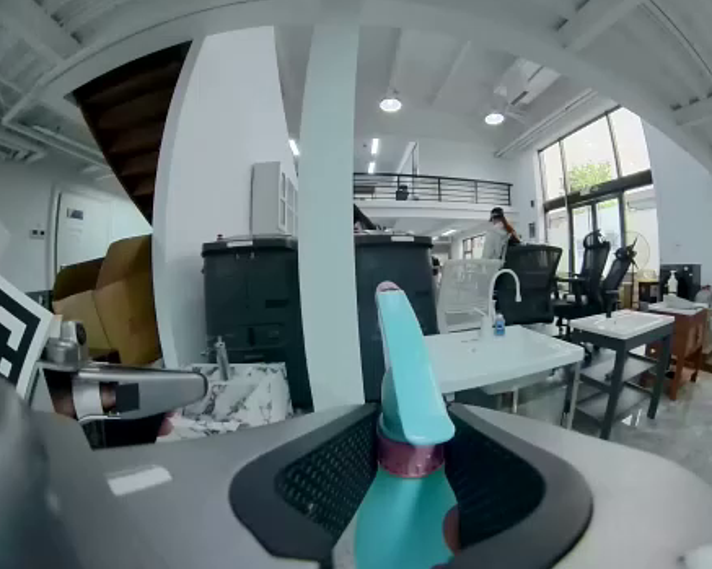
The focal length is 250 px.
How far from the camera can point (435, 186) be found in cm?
638.0

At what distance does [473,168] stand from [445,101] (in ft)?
6.88

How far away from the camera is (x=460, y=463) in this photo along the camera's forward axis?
7.6 centimetres

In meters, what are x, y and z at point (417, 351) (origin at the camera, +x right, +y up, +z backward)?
(0.024, -0.027, -0.094)

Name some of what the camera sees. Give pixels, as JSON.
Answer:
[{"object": "teal spray bottle", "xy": [391, 532]}]

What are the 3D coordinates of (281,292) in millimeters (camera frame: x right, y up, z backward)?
(-380, -40, -1259)

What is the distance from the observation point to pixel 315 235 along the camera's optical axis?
0.93m

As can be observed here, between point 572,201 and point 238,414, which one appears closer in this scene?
point 238,414

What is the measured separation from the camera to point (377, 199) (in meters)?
6.64

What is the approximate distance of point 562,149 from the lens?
14.325 feet

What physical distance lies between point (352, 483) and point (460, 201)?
7344mm

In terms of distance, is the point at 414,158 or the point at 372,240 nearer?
the point at 372,240

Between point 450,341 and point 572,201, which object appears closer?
point 450,341

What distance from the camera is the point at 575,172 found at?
4.11 meters

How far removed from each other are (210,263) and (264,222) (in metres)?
1.11

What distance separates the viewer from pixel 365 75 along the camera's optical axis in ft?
15.55

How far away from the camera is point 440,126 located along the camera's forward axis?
19.243 ft

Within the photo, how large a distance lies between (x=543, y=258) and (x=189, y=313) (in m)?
2.26
